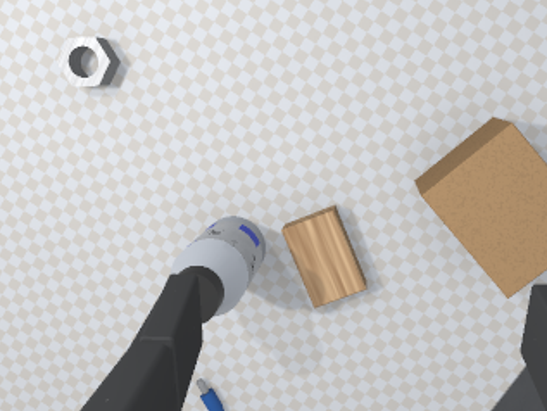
### what is distance of the nut at (x=75, y=56) to the camera
Use m.
0.406 meters.

### what is distance of the plug at (x=211, y=399) to the camera
Use m.
0.443 meters.

### what is distance of the block at (x=325, y=256) to the camera
Use m.
0.396 meters.

### what is distance of the box at (x=506, y=206) to the camera
Use m.
0.334 meters.

### what is distance of the bottle at (x=223, y=263) to the camera
Use m.
0.344 meters.

